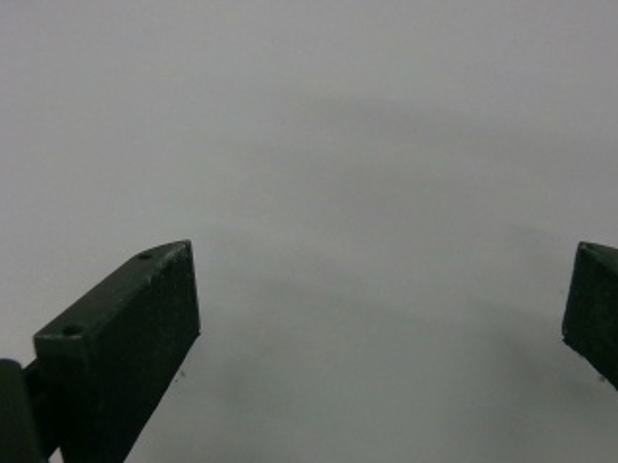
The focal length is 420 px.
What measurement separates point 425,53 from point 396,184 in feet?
0.204

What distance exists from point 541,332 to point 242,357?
80 millimetres

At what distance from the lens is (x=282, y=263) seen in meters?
0.122

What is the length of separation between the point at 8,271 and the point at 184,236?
4.9cm

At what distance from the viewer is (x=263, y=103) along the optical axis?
0.150 m

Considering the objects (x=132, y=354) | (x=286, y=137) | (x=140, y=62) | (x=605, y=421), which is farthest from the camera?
(x=140, y=62)

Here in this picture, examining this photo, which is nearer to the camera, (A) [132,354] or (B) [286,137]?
(A) [132,354]

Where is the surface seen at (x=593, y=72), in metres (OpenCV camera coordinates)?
(0.107, -0.060, 0.149)

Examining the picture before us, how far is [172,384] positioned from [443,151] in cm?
10.6

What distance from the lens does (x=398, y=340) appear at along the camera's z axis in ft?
0.359

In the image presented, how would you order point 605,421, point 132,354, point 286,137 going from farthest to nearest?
point 286,137 → point 605,421 → point 132,354

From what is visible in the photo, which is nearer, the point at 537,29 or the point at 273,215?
the point at 273,215

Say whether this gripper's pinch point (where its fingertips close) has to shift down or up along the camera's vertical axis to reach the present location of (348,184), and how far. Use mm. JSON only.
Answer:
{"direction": "up", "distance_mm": 21}

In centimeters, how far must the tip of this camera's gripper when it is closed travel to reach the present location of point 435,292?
2.0

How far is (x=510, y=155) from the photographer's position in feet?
0.438

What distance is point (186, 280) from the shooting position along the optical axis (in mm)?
85

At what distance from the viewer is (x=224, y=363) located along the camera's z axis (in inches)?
4.33

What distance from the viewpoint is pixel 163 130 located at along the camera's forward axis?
0.147 metres

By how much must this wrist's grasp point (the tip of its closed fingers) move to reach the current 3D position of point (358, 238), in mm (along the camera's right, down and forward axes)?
(-3, -4, 12)

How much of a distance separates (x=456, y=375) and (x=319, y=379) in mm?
35

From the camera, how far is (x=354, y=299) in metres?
0.115

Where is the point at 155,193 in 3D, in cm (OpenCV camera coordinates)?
(-4.7, -1.2, 13.5)

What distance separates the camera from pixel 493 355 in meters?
0.106

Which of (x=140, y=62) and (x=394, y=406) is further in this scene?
(x=140, y=62)

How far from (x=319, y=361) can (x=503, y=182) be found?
0.261 ft

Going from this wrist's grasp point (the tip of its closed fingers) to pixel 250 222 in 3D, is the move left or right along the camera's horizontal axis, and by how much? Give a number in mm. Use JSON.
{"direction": "left", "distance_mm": 35}

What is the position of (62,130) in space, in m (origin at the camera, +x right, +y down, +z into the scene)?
(-0.083, -0.035, 0.149)
